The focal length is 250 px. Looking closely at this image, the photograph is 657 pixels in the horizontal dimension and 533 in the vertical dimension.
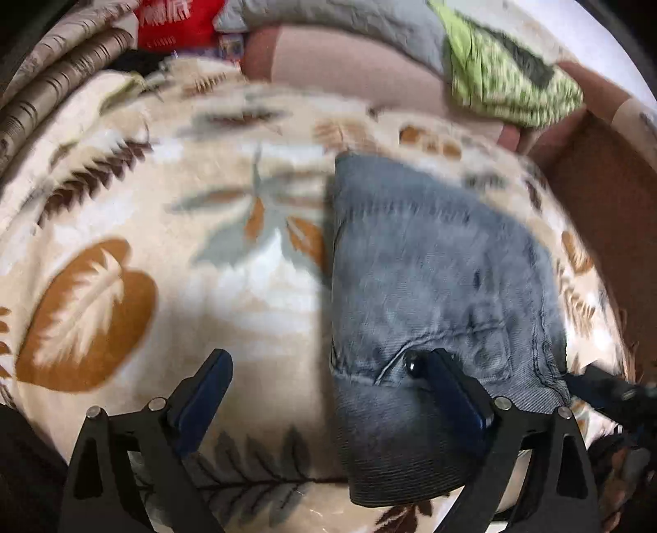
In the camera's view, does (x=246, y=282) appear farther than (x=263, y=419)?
Yes

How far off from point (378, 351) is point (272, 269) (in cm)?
8.8

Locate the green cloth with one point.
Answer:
(505,73)

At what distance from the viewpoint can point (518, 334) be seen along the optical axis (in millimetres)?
120

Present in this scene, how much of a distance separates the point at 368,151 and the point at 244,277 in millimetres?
232

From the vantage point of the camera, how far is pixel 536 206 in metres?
0.361

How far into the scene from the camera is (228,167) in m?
0.211

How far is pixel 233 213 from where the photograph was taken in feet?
0.595

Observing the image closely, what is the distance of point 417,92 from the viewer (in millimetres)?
454

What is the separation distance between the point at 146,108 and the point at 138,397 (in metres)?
0.357

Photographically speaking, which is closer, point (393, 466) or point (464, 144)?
point (393, 466)

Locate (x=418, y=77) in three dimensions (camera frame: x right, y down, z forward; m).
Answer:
(0.218, -0.488, 0.424)

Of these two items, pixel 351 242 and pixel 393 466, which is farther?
pixel 351 242

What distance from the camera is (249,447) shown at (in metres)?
0.104

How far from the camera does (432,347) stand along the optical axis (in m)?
0.110

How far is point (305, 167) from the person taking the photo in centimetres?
23.3

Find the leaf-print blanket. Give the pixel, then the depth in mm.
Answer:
[136,229], 152 mm

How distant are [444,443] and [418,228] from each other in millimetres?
117

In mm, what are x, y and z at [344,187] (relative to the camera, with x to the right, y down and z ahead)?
(12, -68, 175)
